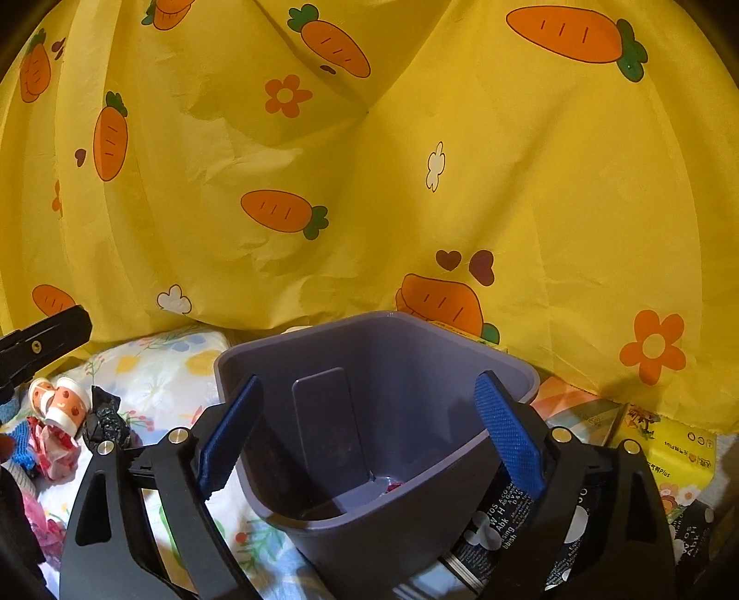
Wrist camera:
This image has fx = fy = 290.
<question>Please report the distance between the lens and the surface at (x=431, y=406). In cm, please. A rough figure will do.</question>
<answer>33 centimeters</answer>
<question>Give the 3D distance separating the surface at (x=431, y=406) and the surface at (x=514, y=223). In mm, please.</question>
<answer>244 millimeters</answer>
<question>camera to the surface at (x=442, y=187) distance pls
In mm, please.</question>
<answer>352 millimeters</answer>
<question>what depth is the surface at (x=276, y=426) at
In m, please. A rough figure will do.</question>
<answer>0.32 meters</answer>
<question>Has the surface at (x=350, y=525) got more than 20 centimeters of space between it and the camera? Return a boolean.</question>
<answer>false</answer>
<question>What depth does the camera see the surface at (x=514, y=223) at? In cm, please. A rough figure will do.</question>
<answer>30 centimeters</answer>
